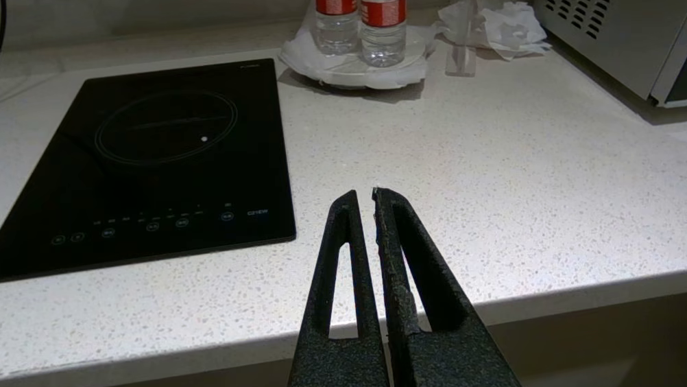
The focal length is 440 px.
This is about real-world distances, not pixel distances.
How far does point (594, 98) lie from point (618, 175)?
0.18 meters

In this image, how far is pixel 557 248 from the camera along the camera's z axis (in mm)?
423

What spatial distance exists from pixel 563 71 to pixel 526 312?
0.46m

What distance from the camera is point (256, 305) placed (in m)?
0.38

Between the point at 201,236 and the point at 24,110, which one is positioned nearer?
the point at 201,236

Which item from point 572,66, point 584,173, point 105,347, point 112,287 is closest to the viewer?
point 105,347

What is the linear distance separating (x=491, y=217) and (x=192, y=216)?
31.2cm

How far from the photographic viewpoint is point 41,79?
0.74m

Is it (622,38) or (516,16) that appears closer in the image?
(622,38)

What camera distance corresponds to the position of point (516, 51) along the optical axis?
73.4cm

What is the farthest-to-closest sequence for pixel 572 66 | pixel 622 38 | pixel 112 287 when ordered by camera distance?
1. pixel 572 66
2. pixel 622 38
3. pixel 112 287

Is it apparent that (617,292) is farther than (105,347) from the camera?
Yes

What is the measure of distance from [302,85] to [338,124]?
0.13 meters

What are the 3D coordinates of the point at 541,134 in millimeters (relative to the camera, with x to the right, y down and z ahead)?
(252, -75, 571)

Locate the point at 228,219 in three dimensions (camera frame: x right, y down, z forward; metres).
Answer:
(-0.120, 0.028, 0.457)

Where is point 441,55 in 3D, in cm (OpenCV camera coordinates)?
(16.2, -23.0, 75.6)

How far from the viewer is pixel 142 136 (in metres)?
0.58

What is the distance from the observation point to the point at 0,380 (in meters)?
0.34

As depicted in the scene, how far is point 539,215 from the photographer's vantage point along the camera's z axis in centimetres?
45.9

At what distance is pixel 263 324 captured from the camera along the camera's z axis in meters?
0.37

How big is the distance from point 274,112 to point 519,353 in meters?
0.43

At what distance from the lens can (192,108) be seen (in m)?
0.64

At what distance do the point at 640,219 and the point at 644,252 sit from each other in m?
0.05
